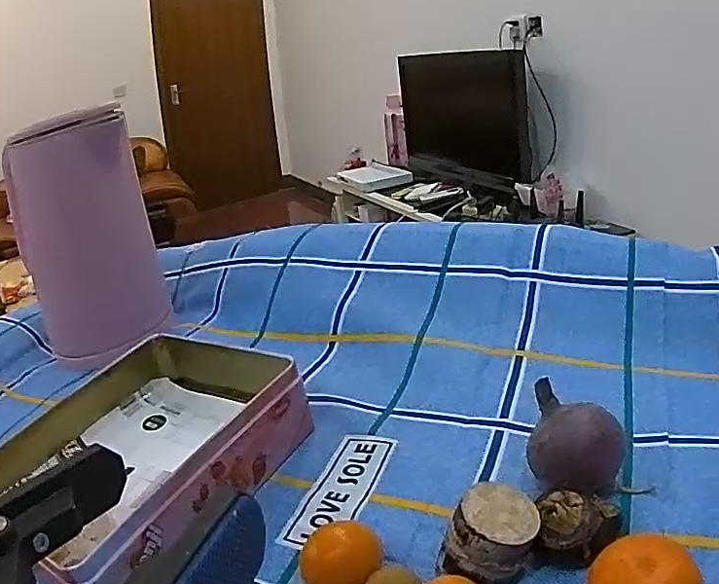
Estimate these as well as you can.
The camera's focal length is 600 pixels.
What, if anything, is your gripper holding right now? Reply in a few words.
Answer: Nothing, it's empty.
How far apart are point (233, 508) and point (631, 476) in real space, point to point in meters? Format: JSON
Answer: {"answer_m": 0.257}
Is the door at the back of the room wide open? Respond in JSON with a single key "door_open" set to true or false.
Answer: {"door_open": false}
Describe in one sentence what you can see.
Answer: A blue checked cloth is spread out with a pink cylindrical container, an open rectangular tin, a round purple root vegetable, some orange fruits and a few brown chunky pieces on it, while a TV, a wooden door and a brown leather seat are visible in the room behind.
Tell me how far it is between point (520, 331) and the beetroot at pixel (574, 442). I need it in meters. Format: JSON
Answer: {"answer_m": 0.174}
